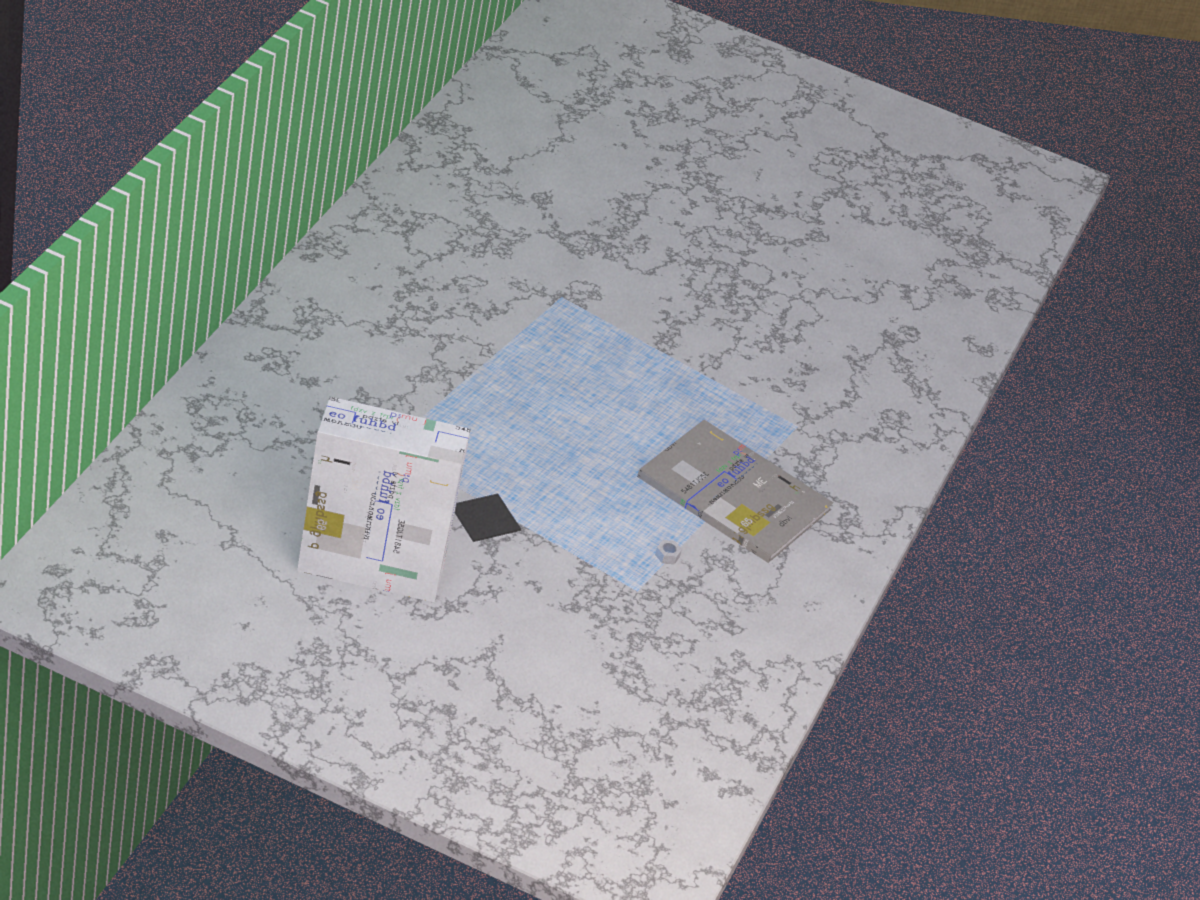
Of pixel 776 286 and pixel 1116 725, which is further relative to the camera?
pixel 1116 725

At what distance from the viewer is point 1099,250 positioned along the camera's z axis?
5.470 meters

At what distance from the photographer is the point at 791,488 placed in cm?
340.7

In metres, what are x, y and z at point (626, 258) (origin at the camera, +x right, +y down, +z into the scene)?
(0.035, -0.249, 3.701)

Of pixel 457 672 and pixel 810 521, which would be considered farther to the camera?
pixel 810 521

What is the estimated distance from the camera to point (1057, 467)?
4.970m

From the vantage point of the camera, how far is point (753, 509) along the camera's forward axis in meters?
3.368

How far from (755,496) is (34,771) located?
37.31 inches

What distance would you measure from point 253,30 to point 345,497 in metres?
2.603

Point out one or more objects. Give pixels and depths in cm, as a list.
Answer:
- tile [486,517]: 329.1 cm
- book [735,490]: 338.7 cm

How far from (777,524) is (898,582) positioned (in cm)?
136.3

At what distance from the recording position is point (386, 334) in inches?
137.99

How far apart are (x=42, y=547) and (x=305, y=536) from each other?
0.952ft

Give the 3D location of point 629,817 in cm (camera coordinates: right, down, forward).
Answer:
(3.1, 38.8, 299.7)

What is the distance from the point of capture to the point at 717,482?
339.2 cm

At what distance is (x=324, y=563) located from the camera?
3.164 m

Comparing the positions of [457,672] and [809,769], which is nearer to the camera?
[457,672]

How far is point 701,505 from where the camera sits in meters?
3.357
